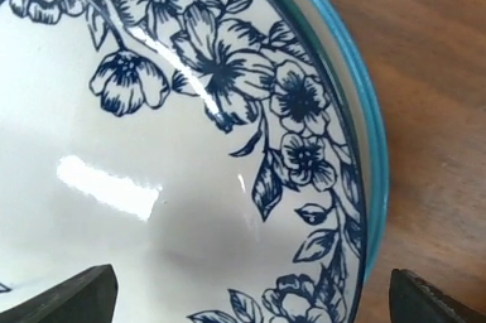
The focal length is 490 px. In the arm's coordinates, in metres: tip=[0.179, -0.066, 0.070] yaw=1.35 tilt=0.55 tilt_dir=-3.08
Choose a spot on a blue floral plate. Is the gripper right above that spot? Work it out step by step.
Blue floral plate: at (94, 91)
Where the gripper would land: (262, 255)
Error right in the image ~ -0.055 m
Error up in the image ~ 0.054 m
Image right, in the arm's axes = (cos(yaw), sin(yaw)) = (cos(1.35), sin(1.35)) = (0.219, 0.976)
Image up, in the arm's axes = (-sin(yaw), cos(yaw)) = (-0.976, 0.219)
Move = error right * image right + error up * image up = -0.055 * (0.219, 0.976) + 0.054 * (-0.976, 0.219) = (-0.065, -0.042) m
Goal = tip + move = (0.179, -0.066) + (-0.065, -0.042) = (0.114, -0.108) m
Length of the move = sqrt((-0.065)**2 + (-0.042)**2) = 0.077 m
Lined up (within 0.02 m)? 0.077 >= 0.02, so no
